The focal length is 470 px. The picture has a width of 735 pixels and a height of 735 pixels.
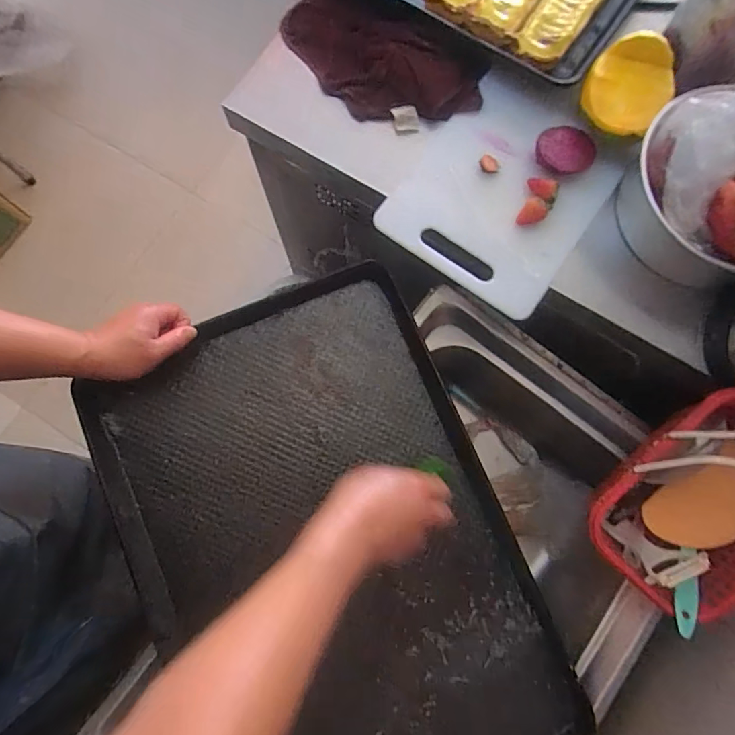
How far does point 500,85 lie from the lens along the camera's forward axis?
564mm

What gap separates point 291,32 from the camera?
60.8 centimetres

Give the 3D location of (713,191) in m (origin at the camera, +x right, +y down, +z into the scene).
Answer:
(0.343, -0.174, 0.467)

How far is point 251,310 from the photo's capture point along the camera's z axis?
58.5cm

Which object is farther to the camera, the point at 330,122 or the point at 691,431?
the point at 330,122

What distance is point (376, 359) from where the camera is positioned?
0.593 m

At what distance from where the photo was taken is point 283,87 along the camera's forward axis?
59.4 cm

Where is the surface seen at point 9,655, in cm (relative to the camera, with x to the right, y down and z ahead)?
(-28.9, 23.2, 38.0)

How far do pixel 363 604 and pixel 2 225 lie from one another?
4.627 feet

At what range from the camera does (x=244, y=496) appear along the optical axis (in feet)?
1.843

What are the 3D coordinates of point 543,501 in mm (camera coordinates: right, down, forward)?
(273, 208, 731)

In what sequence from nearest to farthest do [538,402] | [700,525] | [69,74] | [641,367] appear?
[700,525], [641,367], [538,402], [69,74]

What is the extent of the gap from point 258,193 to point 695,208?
4.510ft

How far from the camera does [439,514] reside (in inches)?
18.63

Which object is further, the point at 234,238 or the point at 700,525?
the point at 234,238

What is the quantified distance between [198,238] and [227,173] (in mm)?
253

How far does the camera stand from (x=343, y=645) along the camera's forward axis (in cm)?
53.3

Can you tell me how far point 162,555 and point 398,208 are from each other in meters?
0.482

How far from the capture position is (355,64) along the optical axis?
58.8 centimetres

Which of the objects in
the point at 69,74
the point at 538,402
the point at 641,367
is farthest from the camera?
the point at 69,74

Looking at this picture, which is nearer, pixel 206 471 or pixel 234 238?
pixel 206 471

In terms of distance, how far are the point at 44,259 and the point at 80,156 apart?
0.383 meters

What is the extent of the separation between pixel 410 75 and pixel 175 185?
1.254 meters
